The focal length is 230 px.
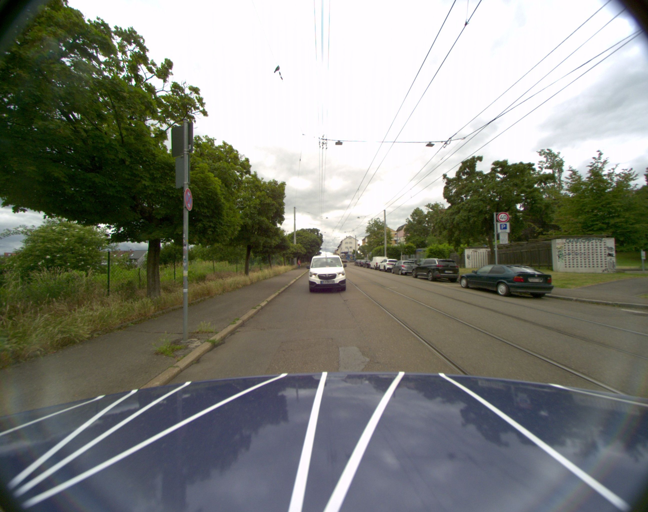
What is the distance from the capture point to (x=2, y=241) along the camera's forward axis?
1247 cm

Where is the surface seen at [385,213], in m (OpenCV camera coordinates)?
(10.93, -8.17, 41.56)

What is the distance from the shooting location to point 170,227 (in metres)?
7.12

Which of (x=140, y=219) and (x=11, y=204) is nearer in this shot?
(x=11, y=204)

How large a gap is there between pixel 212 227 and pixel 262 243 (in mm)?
6043

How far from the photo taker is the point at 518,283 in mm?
9186

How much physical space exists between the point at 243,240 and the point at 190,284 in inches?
182

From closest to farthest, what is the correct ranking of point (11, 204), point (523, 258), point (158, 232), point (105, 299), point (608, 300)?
1. point (11, 204)
2. point (105, 299)
3. point (158, 232)
4. point (608, 300)
5. point (523, 258)

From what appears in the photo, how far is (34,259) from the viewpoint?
1293 centimetres

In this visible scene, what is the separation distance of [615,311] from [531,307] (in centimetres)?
219

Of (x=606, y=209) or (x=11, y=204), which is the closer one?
(x=11, y=204)

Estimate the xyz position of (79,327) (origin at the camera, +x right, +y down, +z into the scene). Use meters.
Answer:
(-4.46, 1.25, 4.14)

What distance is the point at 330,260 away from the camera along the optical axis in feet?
42.9

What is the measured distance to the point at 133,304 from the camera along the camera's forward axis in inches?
262

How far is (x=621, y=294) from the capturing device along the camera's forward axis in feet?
32.0

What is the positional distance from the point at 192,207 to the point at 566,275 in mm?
24243

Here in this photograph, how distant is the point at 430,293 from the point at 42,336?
42.6 ft

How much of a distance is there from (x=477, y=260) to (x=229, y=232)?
2800 centimetres

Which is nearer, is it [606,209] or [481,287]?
[481,287]

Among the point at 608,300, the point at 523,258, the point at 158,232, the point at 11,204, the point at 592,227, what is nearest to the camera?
the point at 11,204

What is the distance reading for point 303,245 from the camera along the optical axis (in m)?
42.5

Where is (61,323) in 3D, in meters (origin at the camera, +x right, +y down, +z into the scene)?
(-5.46, 1.35, 4.72)

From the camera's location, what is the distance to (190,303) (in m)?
7.63
